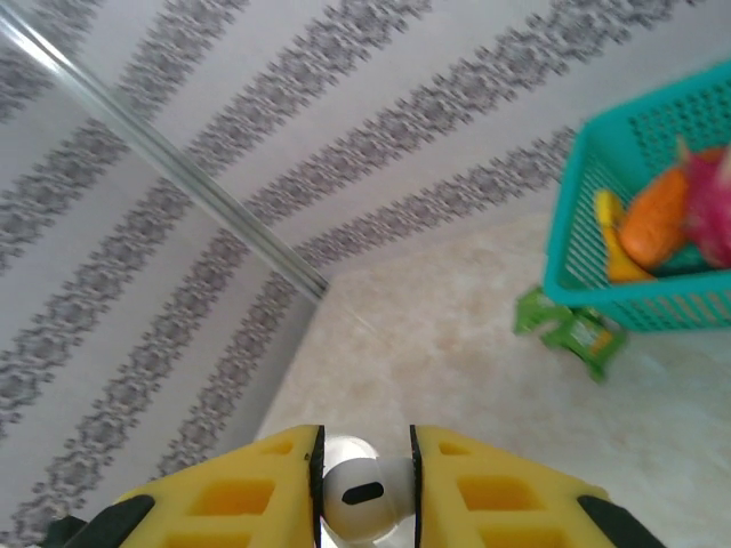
Which sits further from the lens, the spot at 385,207 or the crumpled green packet at 570,325?
The more distant is the spot at 385,207.
Estimate the distance that separates the spot at 130,385 and the crumpled green packet at 570,325.
Looks like 62.8 cm.
dist the spot at 665,323 to the spot at 126,255?
They're about 73.4 cm apart.
How far does the spot at 130,385 lie from the point of view of this shot?
I'd say 68.9 cm.
How far does the camera sit from the spot at 165,413?
I'd say 71.5 cm.
Quick one: depth of the spot at 576,504?
6.1 cm from the camera.
The spot at 481,311 and the spot at 665,323: which of them is farther from the lens?
the spot at 481,311
